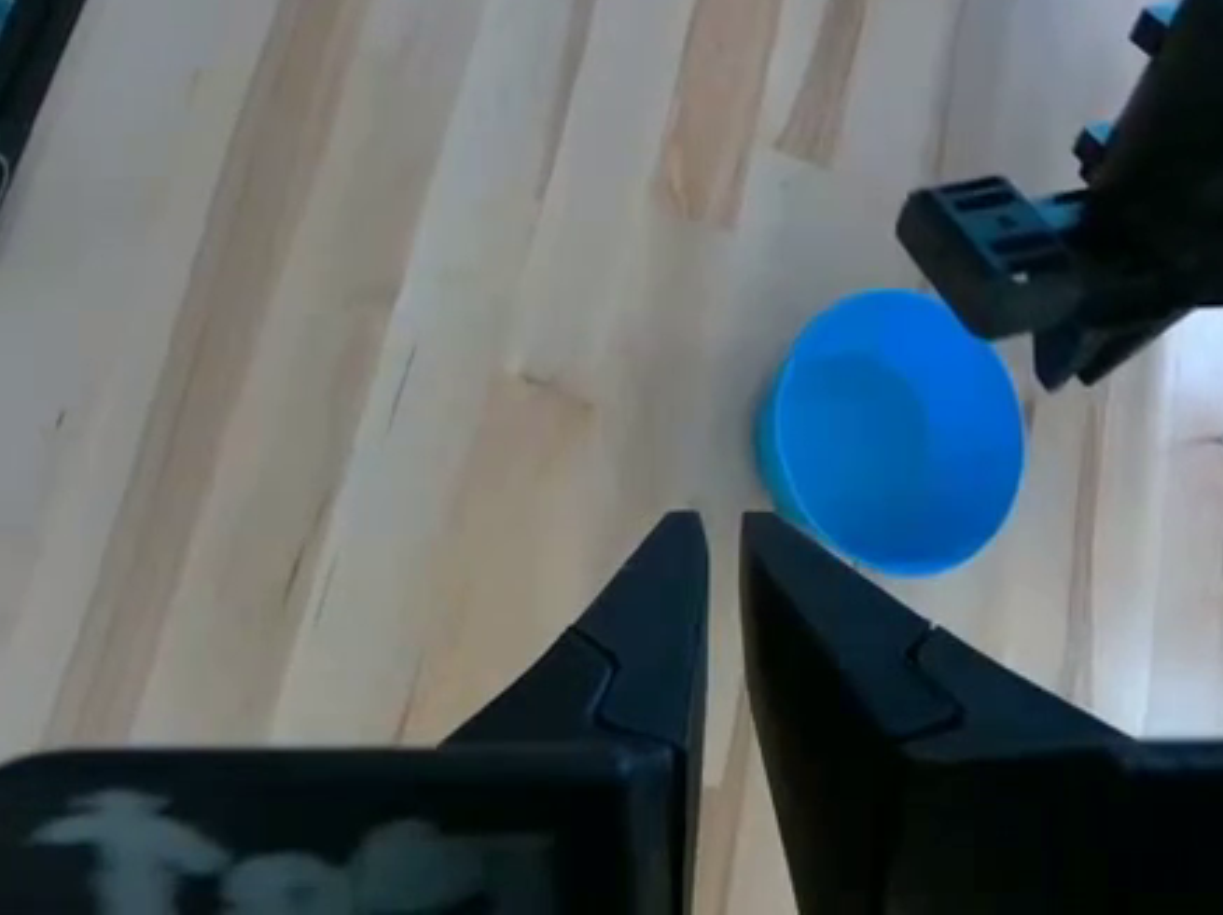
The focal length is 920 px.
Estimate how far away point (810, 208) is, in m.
0.43
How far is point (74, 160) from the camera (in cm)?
33.2
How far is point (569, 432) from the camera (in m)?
0.38
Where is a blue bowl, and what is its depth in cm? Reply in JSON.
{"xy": [888, 429], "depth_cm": 42.2}
